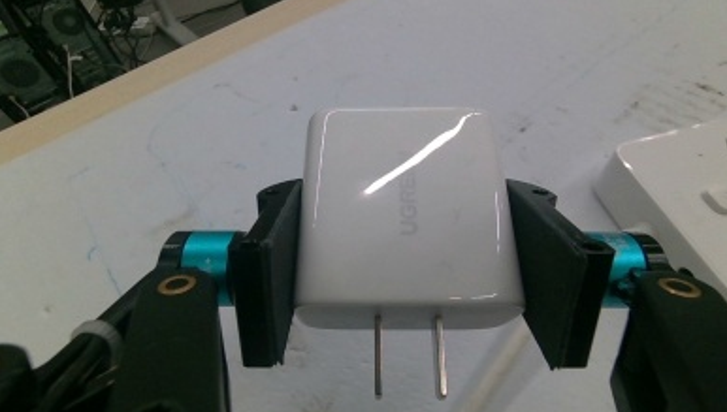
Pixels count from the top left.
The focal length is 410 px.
the surface at 388,196 z distance from camera (m)	0.08
the white charger at 402,215 z distance from camera (m)	0.08
the surface at 392,243 z distance from camera (m)	0.08
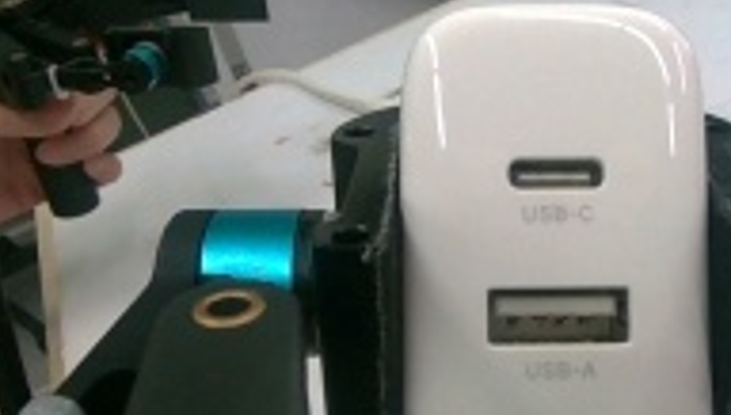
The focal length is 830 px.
the surface at 218,123 z distance from camera (m)	0.60
the charger at 553,268 z distance from camera (m)	0.09
the surface at 382,291 z distance from camera (m)	0.09
